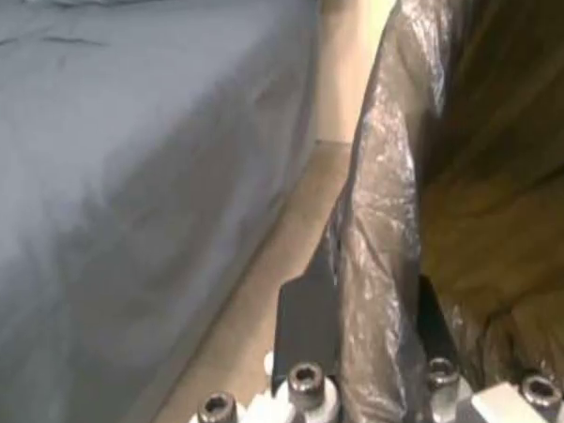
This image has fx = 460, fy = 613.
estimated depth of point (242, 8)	0.776 m
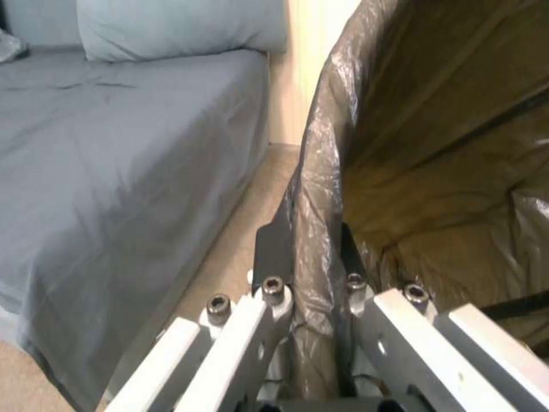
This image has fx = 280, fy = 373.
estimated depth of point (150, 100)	0.607 m
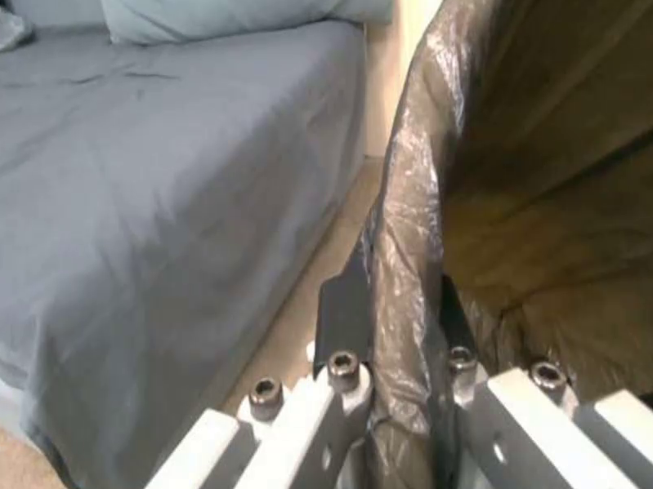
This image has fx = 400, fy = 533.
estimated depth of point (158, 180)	0.460 m
